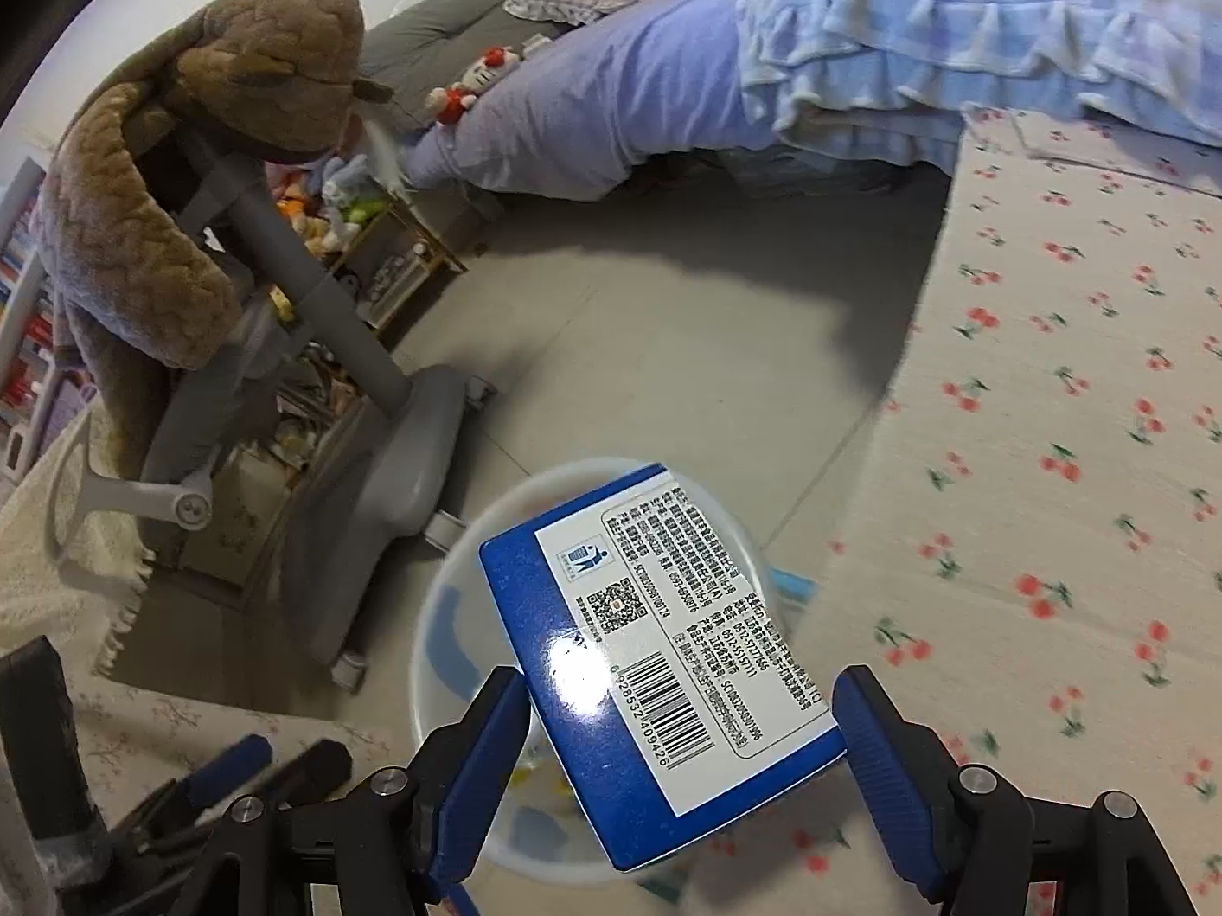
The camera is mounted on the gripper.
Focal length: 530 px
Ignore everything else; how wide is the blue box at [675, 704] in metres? Something like 0.056 metres.
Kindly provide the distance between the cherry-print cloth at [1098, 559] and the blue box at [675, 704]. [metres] Just about 0.130 metres.
